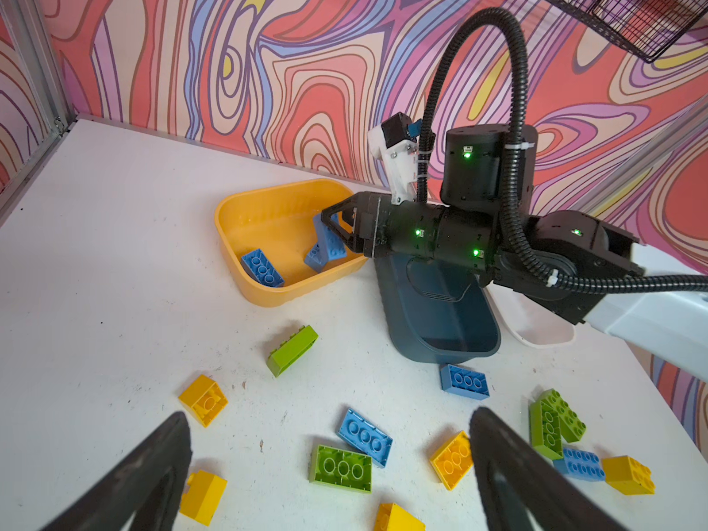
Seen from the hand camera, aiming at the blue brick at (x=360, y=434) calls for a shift down.
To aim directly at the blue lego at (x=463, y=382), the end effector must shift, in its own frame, down.
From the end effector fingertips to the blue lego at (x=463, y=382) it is 16.0 in.
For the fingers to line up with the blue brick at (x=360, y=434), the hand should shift 1.7 in right.
